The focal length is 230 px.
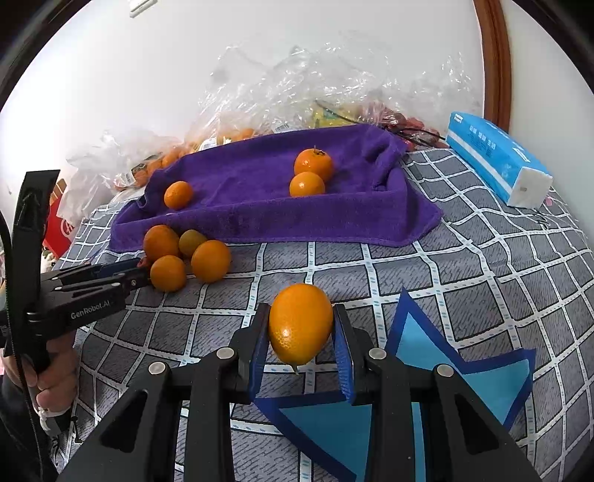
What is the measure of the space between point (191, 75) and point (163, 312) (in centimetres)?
51.1

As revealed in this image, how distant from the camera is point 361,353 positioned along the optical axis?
0.245 feet

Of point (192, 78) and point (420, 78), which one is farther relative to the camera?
point (192, 78)

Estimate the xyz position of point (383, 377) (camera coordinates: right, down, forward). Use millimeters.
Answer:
(26, 40, 62)

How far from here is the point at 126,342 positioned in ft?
0.454

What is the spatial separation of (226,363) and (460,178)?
11.28 inches

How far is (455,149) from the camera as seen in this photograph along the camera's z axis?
0.250 m

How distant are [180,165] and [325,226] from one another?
0.312 m

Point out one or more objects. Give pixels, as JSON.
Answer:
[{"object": "blue star mat", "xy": [464, 375]}, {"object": "blue tissue pack", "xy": [498, 163]}]

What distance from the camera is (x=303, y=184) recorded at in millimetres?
205

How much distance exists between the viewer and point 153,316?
0.157m

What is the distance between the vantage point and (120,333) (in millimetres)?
146

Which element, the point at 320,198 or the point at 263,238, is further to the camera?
the point at 263,238

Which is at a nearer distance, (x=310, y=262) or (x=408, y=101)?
(x=310, y=262)

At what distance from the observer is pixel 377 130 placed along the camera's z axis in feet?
0.894

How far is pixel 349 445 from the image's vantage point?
0.253 ft

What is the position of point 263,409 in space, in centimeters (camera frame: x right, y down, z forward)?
(-2.0, 8.2, 9.8)

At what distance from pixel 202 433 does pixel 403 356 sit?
0.108 meters
